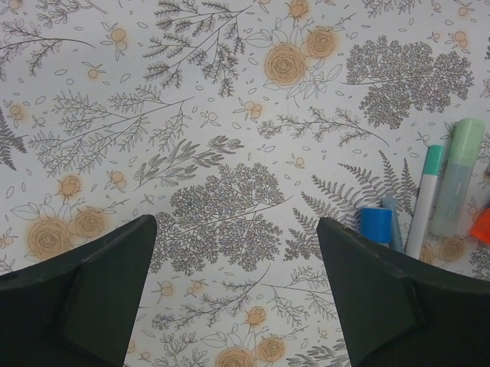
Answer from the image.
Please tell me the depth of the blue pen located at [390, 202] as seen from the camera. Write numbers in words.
Two hundred ninety-five millimetres
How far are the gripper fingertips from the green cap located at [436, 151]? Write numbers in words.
Two hundred forty-nine millimetres
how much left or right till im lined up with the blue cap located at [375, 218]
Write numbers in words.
One hundred twenty-eight millimetres to the right
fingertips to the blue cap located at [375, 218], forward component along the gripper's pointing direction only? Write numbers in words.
Seventy-four millimetres
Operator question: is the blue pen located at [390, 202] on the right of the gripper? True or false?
True
